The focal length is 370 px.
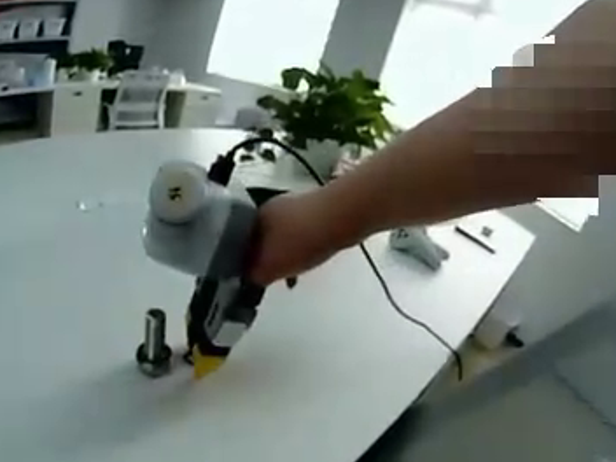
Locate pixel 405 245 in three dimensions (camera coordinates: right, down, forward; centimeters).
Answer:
(21.6, 2.8, 80.9)

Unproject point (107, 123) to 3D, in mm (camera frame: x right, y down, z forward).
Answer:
(-1694, -1030, 2830)

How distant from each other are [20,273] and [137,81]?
2.893 m

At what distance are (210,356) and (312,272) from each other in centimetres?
29.8

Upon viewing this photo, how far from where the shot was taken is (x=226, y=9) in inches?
152.98

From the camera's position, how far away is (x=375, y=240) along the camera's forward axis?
81.3cm

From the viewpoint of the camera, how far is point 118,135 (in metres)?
1.042

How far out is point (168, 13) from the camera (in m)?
4.443

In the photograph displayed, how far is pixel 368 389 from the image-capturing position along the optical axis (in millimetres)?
394

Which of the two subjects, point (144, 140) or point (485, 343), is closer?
point (144, 140)

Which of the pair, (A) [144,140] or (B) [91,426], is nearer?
(B) [91,426]

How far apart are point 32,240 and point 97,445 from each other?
1.214 feet

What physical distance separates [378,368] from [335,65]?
3.145 m

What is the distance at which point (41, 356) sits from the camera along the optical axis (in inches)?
11.29

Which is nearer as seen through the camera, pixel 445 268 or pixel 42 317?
pixel 42 317

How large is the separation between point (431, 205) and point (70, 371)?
349 mm

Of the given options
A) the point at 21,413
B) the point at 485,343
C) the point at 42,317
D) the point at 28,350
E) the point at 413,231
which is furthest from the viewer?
the point at 485,343

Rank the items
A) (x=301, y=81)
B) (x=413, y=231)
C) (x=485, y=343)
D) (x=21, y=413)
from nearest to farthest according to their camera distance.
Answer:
(x=21, y=413)
(x=413, y=231)
(x=301, y=81)
(x=485, y=343)

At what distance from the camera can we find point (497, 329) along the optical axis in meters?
2.113

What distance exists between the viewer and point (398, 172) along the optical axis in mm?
244

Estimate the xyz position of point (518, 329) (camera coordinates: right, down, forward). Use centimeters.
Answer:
(149.5, 60.5, 223.4)

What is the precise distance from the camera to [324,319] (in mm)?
491

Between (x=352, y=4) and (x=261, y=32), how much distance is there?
1.172 m
